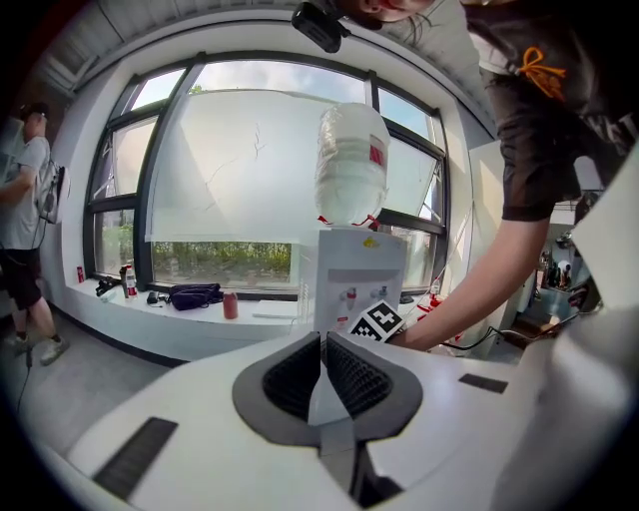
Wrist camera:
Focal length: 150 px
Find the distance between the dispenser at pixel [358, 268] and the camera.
396 millimeters
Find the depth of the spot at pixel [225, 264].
950 millimeters
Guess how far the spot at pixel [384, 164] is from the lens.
446 millimeters
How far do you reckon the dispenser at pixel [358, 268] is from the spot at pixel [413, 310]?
889 millimeters
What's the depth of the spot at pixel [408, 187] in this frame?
1176 millimeters
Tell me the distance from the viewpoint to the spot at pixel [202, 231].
859 millimeters
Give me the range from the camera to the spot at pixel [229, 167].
843 millimeters
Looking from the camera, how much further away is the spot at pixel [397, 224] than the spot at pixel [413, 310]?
166 millimeters
